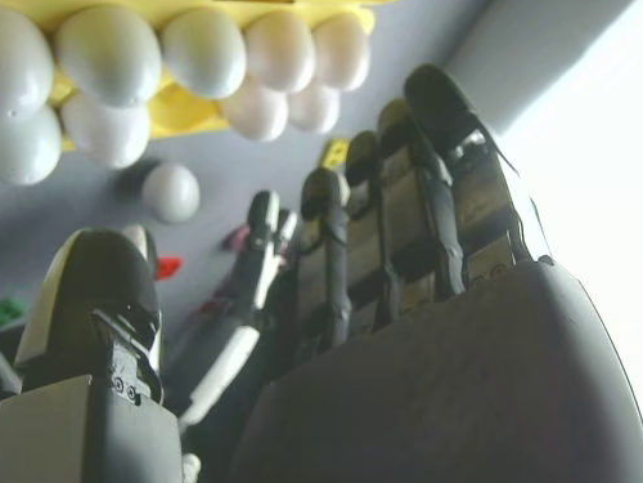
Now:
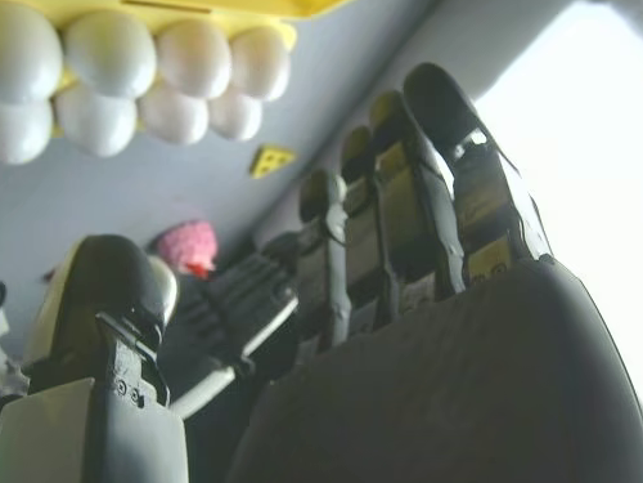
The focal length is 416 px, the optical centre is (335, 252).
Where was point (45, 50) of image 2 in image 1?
[147, 52]
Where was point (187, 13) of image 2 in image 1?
[272, 5]
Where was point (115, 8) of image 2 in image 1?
[207, 5]
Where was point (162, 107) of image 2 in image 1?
[246, 104]
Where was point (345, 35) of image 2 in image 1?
[417, 17]
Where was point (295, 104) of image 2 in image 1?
[364, 93]
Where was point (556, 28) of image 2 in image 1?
out of view
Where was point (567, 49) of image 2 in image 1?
out of view
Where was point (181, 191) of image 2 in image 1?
[253, 187]
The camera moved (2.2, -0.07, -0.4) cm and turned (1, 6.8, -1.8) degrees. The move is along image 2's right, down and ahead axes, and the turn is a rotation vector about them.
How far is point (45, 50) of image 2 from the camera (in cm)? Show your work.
Match in image 1: (147, 52)
Lens distortion: small
With the camera's turn undone = (147, 52) rotated by (-1, -6.8, 1.8) degrees = (93, 42)
Disparity in x = 93 - 45 = 48 px
Pixels from centre = 93 - 335 = -242 px
Depth = (focal length * move right - pixels from centre * move ahead) / disparity = (416 * 2.2 - (-242) * (-0.4)) / 48 = (915.2 - 96.8) / 48 = 818.4 / 48 = 17.1 cm
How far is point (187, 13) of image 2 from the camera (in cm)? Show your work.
Match in image 1: (272, 5)
Lens distortion: small
With the camera's turn undone = (272, 5) rotated by (-1, -6.8, 1.8) degrees = (229, 6)
Disparity in x = 229 - 187 = 42 px
Pixels from centre = 229 - 335 = -106 px
Depth = (focal length * move right - pixels from centre * move ahead) / disparity = (416 * 2.2 - (-106) * (-0.4)) / 42 = (915.2 - 42.4) / 42 = 872.8 / 42 = 20.8 cm
